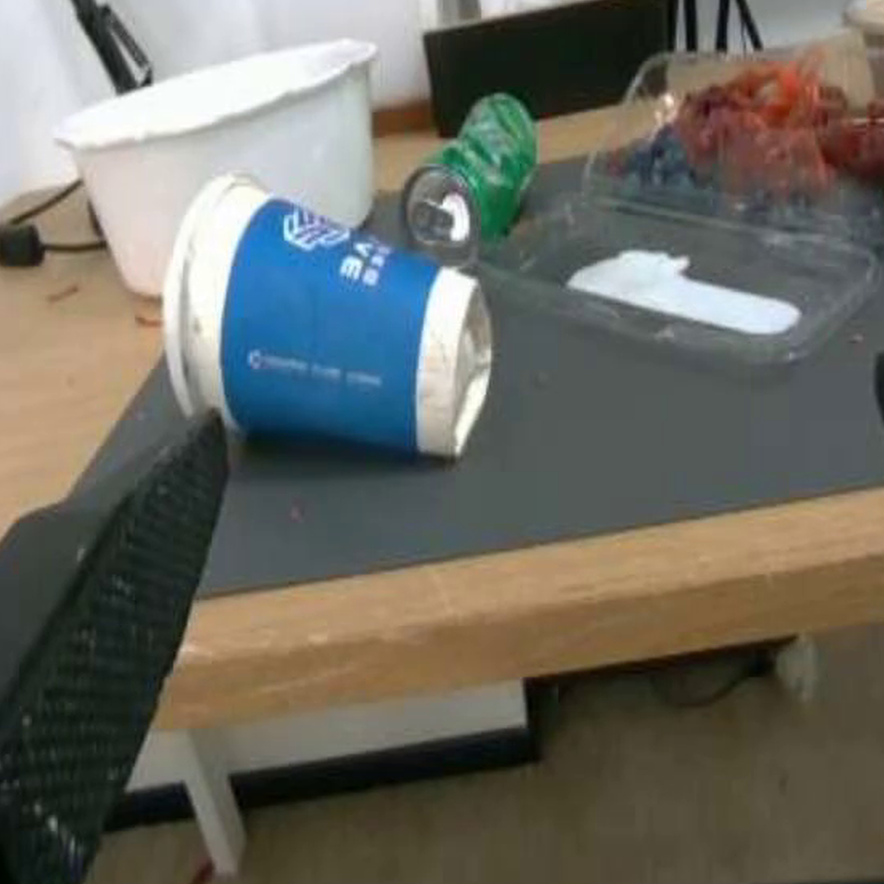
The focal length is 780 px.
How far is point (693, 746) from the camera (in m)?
1.140
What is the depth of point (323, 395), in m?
0.311
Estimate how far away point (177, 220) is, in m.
0.488
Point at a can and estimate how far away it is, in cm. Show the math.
Pixel: (307, 328)
Opposite edges: (167, 277), (486, 390)
Span in pixels = sqrt((486 - 167)^2 + (390 - 277)^2) = 338 px
Physical span: about 13.5 cm
Depth = focal length * physical span / span in pixels = 780 * 13.5 / 338 = 31.2 cm
